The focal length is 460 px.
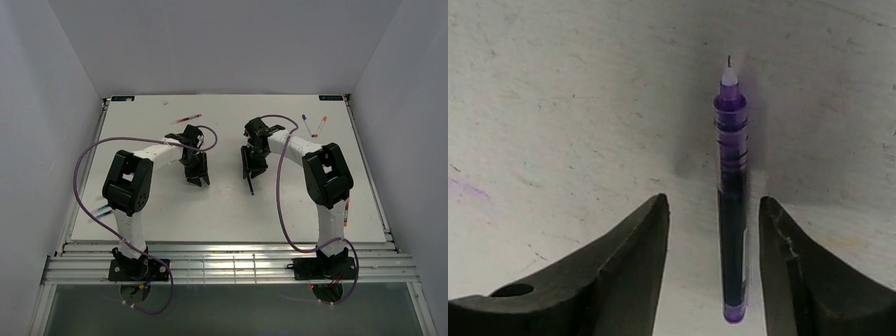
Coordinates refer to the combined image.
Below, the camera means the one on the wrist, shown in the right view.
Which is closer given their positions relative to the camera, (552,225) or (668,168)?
(668,168)

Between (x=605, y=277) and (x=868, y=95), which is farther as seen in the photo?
(x=868, y=95)

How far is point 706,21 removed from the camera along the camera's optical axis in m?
0.12

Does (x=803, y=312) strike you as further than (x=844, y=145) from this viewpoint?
No

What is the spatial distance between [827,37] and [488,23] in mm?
101

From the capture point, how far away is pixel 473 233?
0.797ft

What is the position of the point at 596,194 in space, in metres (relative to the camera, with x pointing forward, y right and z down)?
(0.185, -0.029, 0.010)

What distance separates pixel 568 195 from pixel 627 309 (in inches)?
3.94

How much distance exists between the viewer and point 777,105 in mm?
127

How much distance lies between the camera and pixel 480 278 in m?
0.28

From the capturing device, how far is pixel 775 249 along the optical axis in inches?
4.09

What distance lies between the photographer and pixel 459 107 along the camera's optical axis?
0.18 m

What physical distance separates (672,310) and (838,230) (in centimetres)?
10.4

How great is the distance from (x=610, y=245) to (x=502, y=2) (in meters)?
0.08

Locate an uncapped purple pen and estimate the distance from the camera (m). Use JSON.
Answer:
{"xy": [731, 209], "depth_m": 0.149}

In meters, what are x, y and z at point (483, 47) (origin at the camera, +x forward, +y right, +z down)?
(0.155, -0.059, -0.038)

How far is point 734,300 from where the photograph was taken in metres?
0.18

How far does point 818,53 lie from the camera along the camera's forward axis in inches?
4.41
